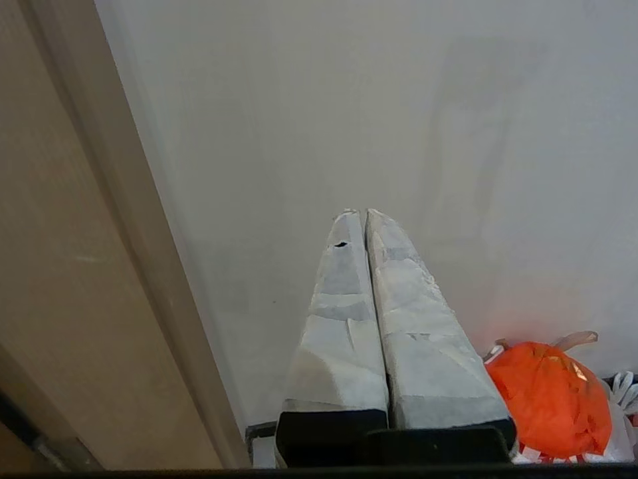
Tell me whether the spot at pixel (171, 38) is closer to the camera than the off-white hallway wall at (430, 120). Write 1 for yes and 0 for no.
1
